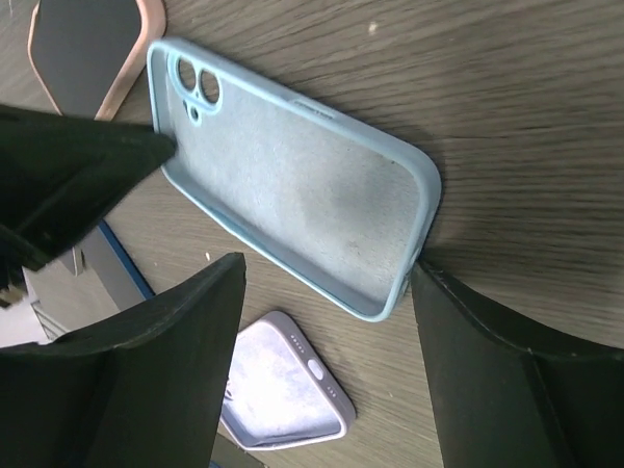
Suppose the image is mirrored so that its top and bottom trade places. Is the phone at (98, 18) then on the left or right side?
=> Left.
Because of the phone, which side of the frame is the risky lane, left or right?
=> Left.
